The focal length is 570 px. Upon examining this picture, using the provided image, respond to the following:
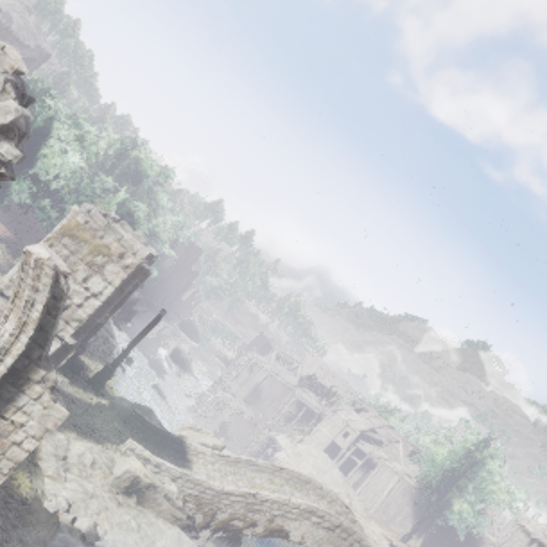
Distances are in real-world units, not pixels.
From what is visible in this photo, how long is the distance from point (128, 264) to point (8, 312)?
10.3 meters

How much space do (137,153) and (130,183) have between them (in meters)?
4.64

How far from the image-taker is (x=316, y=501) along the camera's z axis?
27128 mm

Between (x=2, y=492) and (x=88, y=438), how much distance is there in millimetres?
6947

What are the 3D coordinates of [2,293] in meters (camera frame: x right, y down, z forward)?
(-8.33, 0.75, 20.32)

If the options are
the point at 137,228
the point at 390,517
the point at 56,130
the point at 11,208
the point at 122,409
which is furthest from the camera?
the point at 11,208

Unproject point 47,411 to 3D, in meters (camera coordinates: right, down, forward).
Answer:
(-3.74, 2.43, 10.67)

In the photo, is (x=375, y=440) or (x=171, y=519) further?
(x=375, y=440)

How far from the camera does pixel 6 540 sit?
14.5 m

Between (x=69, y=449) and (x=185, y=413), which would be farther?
(x=185, y=413)

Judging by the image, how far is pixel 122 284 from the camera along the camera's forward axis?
21.3 m

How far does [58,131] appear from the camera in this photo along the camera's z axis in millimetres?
32079

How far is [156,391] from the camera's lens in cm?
4744

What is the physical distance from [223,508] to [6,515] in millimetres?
10431

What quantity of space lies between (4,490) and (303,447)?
45718 mm

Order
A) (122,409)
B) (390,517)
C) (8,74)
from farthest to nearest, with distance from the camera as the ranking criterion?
(390,517)
(122,409)
(8,74)

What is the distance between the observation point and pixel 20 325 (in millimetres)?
10373

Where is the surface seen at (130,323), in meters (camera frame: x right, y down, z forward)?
(-14.59, 5.68, 65.31)

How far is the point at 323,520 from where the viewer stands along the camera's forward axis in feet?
80.7

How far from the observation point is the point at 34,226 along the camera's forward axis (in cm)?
6966

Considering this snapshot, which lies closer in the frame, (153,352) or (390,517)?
(390,517)

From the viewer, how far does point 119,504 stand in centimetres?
2040

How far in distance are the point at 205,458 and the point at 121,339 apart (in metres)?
26.8
